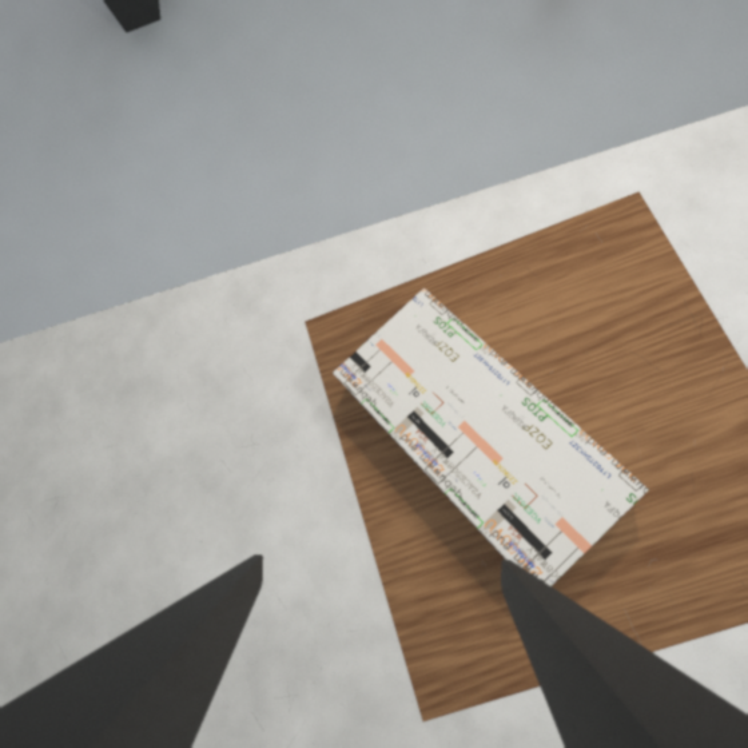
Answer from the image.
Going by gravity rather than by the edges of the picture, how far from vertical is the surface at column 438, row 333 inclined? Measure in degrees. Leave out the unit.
90
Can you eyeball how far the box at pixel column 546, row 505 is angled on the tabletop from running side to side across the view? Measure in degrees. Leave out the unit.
48
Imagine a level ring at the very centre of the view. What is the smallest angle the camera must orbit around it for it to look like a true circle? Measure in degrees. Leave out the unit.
21
